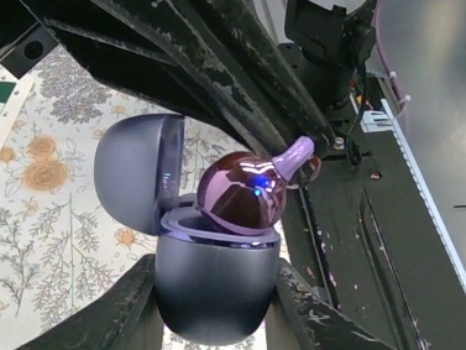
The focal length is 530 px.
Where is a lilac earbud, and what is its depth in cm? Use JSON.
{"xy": [242, 184], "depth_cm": 10.7}
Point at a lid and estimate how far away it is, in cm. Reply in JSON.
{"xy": [140, 144], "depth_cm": 10.9}
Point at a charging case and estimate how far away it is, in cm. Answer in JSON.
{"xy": [216, 264], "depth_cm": 10.8}
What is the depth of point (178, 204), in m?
0.118
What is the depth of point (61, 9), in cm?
13.7
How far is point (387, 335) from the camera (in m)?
0.456
